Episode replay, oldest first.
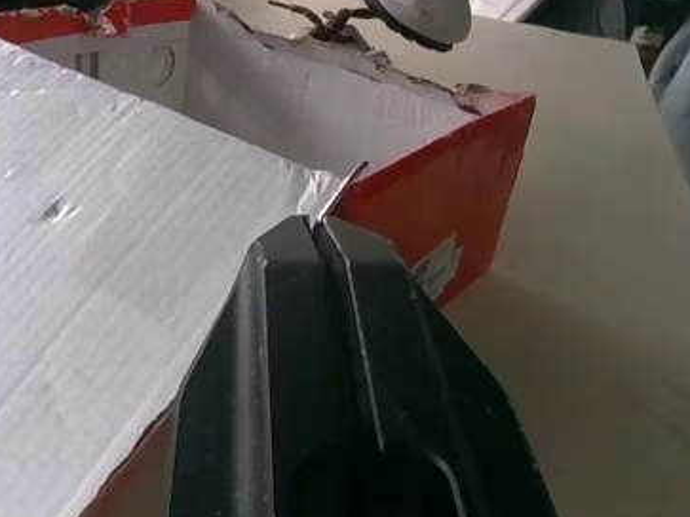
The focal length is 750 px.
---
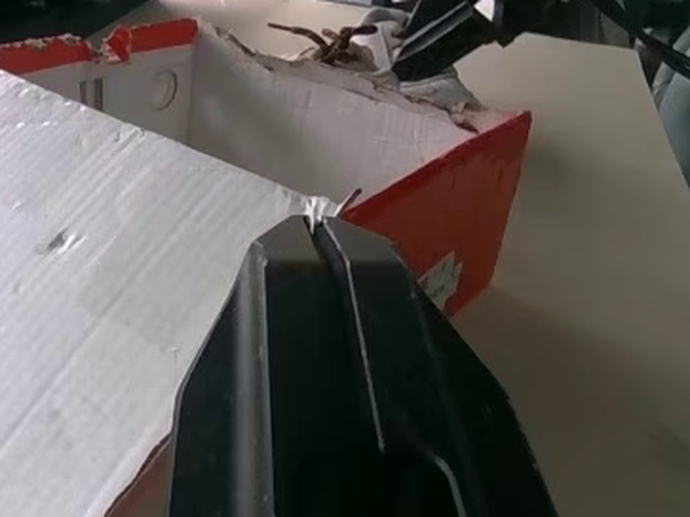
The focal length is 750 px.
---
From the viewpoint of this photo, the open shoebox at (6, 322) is 18 cm away.
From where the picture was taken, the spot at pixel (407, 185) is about 23 cm away.
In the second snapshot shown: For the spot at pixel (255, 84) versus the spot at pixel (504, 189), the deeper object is the spot at pixel (255, 84).
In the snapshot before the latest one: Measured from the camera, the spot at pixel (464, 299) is 31 cm away.
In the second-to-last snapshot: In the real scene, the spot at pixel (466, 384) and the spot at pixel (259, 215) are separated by 11 cm, point to point.
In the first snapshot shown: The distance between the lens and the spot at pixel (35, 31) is 28 cm.
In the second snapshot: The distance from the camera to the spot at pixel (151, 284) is 18 cm.
